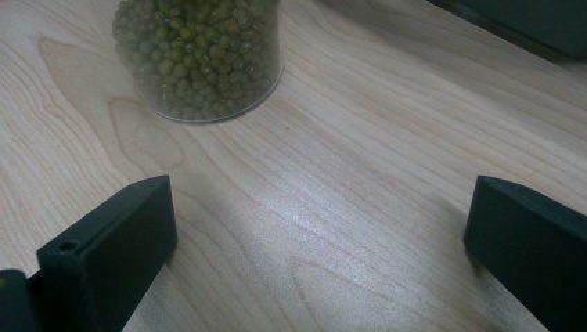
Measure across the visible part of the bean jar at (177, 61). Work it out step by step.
True size ≈ 5.4 cm
Endpoints: (122, 61), (280, 61)
Size in pixels = 280 − 122 = 158 px
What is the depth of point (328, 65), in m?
0.128
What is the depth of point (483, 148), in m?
0.108
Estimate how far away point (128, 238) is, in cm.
6.3
